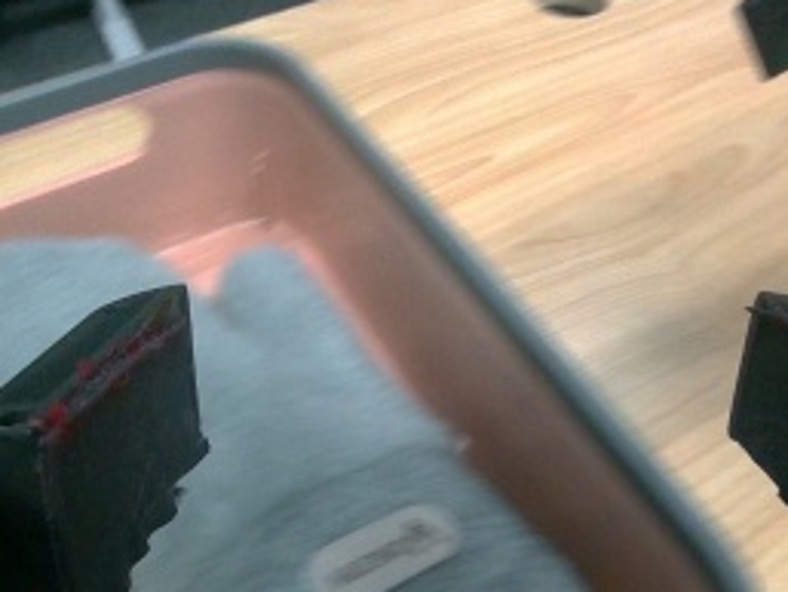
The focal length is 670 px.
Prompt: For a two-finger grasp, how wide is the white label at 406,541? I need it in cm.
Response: 1.5

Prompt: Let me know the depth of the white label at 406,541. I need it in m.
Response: 0.155

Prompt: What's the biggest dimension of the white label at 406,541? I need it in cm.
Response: 3.6

